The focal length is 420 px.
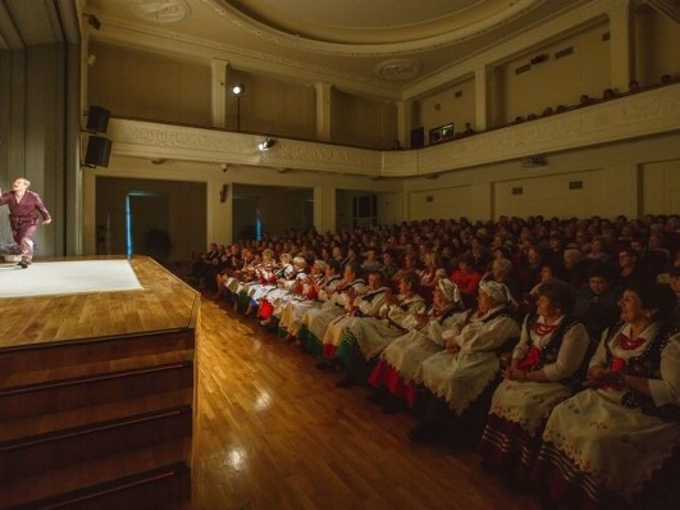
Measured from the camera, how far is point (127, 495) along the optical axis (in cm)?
155

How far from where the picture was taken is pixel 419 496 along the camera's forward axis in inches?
74.0

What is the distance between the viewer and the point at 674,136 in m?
5.82

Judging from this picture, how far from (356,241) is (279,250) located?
1345 millimetres

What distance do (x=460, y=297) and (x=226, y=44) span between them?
7.57 meters

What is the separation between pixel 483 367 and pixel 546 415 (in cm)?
46

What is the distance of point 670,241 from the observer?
397 cm

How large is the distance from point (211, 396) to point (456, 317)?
1796 mm

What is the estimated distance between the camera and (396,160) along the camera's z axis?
9463 millimetres

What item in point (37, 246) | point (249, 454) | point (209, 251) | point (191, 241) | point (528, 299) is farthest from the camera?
point (191, 241)

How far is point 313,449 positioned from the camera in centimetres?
230

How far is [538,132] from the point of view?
6.73 meters

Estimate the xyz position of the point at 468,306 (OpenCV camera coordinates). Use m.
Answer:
(1.01, 0.41, 3.29)

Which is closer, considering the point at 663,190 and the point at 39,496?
the point at 39,496

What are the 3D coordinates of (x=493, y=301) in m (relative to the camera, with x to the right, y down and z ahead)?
(0.89, 0.27, 2.44)

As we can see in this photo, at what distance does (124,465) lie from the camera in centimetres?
163

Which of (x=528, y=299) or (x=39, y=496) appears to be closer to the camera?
(x=39, y=496)

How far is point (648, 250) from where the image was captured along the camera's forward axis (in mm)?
3622

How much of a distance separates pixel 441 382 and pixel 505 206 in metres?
6.77

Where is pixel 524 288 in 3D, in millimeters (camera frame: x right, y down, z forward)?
(1571, 289, 3574)

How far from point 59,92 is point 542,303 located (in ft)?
19.8

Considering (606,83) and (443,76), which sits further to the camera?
(443,76)

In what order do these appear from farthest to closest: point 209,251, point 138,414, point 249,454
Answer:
1. point 209,251
2. point 249,454
3. point 138,414
